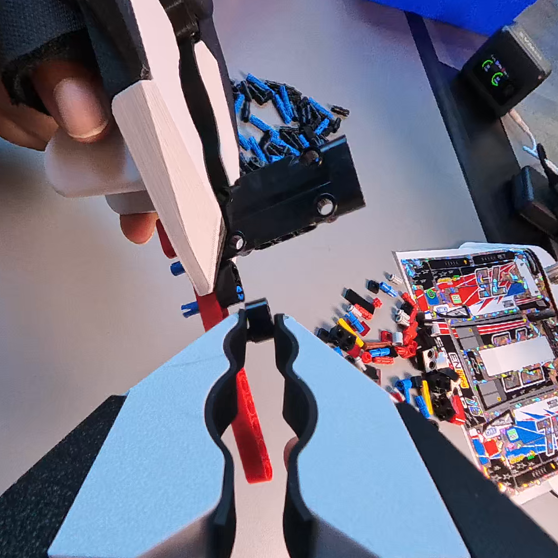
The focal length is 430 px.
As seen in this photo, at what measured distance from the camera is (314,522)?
6.3cm

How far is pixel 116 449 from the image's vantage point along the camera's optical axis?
76mm

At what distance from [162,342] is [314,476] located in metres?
0.162

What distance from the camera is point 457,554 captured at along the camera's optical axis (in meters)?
0.058

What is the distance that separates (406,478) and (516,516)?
0.70 inches

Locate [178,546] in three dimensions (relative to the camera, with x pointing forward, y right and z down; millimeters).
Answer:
(59, -16, 42)

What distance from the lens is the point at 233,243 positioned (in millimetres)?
151

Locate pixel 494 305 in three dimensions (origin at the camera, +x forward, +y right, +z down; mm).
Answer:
(370, 182, 27)

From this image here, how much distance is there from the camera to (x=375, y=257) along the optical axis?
33.6 cm

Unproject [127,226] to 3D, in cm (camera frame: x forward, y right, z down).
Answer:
(18.7, -6.5, -2.0)

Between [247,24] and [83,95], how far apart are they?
0.291 meters

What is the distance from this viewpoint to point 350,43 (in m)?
0.466

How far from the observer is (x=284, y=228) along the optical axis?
14.6 centimetres

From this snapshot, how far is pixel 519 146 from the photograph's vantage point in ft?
1.839

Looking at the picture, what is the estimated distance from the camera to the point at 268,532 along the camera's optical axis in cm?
19.4
